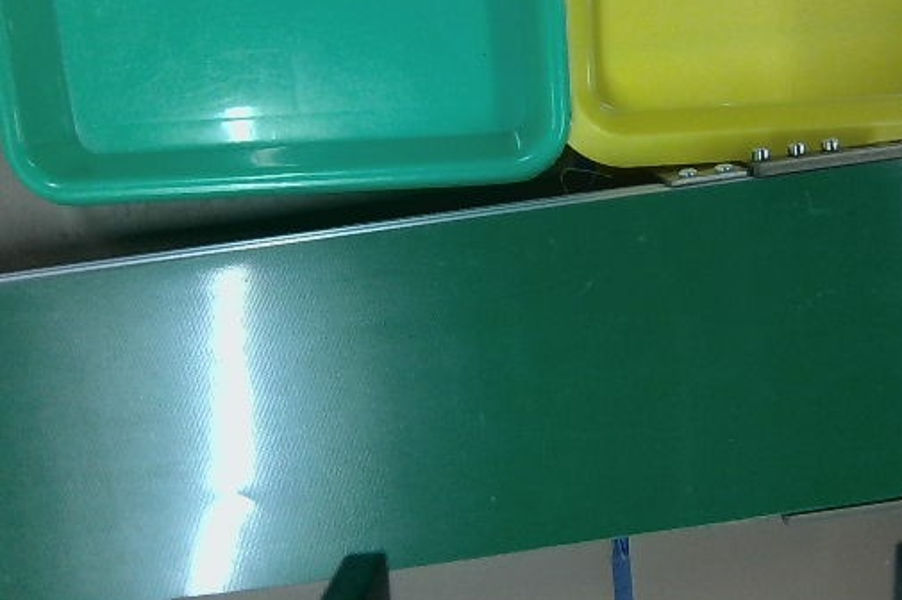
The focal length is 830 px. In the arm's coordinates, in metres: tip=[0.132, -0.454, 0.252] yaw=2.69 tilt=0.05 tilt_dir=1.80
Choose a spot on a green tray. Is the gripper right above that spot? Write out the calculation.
Green tray: at (252, 13)
Going straight down, the gripper lands at: (589, 338)
Error right in the image ≈ -0.147 m
Error up in the image ≈ 0.143 m
Image right, in the arm's axes = (cos(yaw), sin(yaw)) = (cos(2.69), sin(2.69)) = (-0.900, 0.436)
Image up, in the arm's axes = (-sin(yaw), cos(yaw)) = (-0.436, -0.900)
Move = error right × image right + error up × image up = -0.147 × (-0.900, 0.436) + 0.143 × (-0.436, -0.900) = (0.070, -0.193) m
New position = tip + move = (0.132, -0.454) + (0.070, -0.193) = (0.202, -0.647) m
Length of the move = √(0.070² + (-0.193)²) = 0.205 m
Lined up (within 0.02 m)? 0.205 ≥ 0.02, so no
